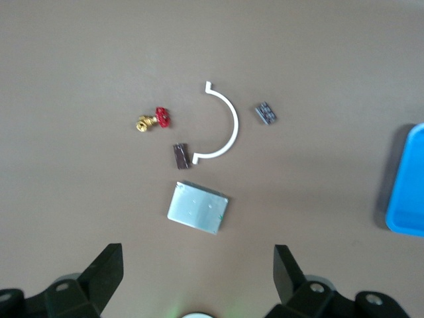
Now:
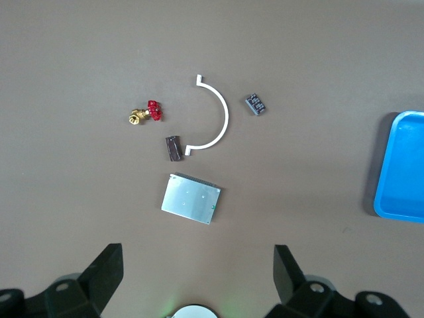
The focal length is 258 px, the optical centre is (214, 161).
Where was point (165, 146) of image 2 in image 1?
[173, 154]
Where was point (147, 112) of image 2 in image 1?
[154, 119]
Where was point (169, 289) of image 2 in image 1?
[174, 296]
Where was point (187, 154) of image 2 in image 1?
[194, 163]
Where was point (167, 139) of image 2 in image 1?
[175, 146]
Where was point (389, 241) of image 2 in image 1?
[400, 255]
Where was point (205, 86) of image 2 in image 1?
[214, 93]
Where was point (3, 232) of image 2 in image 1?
[9, 235]
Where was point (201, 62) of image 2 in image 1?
[210, 69]
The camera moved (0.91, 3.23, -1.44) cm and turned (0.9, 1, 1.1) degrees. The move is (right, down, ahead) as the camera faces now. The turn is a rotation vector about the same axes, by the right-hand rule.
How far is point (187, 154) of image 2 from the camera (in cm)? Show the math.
Match in image 1: (194, 163)
Lens distortion: small
With the camera's turn undone = (194, 163) rotated by (-0.9, -1, -1.1) degrees = (190, 167)
Shift in y = 167 − 154 = 13 px
Pixels from centre = 167 − 161 = 6 px
Depth = (focal length × move down − pixels from centre × move ahead) ÷ shift = (258 × 3.23 − 6 × (-1.44)) ÷ 13 = (833.34 − (-8.64)) ÷ 13 = 841.98 ÷ 13 = 64.8 cm
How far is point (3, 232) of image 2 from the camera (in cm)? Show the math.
Match in image 1: (9, 235)
Lens distortion: small
With the camera's turn undone = (9, 235) rotated by (-0.9, -1, -1.1) degrees = (2, 245)
Shift in y = 245 − 232 = 13 px
Pixels from centre = 245 − 161 = 84 px
Depth = (focal length × move down − pixels from centre × move ahead) ÷ shift = (258 × 3.23 − 84 × (-1.44)) ÷ 13 = (833.34 − (-120.96)) ÷ 13 = 954.3 ÷ 13 = 73.4 cm
